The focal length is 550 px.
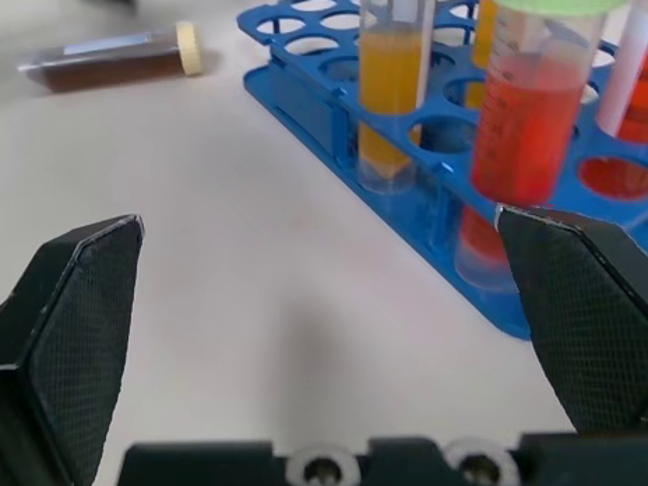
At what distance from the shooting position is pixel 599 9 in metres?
0.141

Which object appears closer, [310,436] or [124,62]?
[310,436]

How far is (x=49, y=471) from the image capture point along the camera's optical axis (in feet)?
0.213

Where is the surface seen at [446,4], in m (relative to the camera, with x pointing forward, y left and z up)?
(0.303, -0.066, 0.130)

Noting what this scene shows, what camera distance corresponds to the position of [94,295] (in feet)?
0.251

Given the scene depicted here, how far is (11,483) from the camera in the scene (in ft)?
0.202

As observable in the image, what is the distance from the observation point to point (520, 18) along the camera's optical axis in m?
0.151

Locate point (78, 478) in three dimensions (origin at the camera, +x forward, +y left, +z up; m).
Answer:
(0.068, 0.031, -0.030)

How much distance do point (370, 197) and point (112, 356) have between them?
183 millimetres

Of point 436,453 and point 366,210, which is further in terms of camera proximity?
point 366,210

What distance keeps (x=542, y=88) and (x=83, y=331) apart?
0.140 metres

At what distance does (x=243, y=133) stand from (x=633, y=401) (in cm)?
25.6

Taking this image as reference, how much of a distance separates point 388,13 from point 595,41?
7.9 centimetres

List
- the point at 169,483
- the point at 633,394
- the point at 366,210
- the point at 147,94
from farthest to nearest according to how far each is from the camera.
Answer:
the point at 147,94
the point at 366,210
the point at 633,394
the point at 169,483

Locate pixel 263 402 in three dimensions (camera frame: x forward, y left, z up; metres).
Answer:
(0.177, 0.020, -0.051)

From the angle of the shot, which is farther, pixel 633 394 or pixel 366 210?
pixel 366 210

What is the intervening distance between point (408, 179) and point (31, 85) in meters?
0.261

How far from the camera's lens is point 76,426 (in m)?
0.068

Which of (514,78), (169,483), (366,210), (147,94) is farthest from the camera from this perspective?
(147,94)

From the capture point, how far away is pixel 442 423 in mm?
173

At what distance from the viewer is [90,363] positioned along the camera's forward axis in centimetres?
7.3

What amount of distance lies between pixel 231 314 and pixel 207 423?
4.5 cm

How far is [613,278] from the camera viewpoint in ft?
0.246
